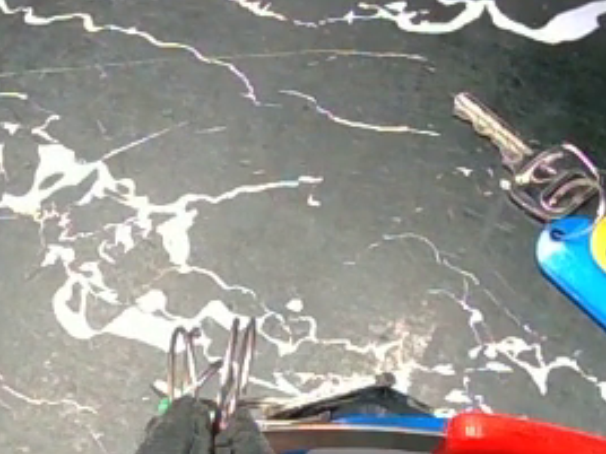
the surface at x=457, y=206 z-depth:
30 centimeters
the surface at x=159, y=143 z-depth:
32 centimeters
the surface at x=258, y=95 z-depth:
33 centimeters
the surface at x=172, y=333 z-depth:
29 centimeters
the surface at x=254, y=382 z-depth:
28 centimeters
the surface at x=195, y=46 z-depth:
34 centimeters
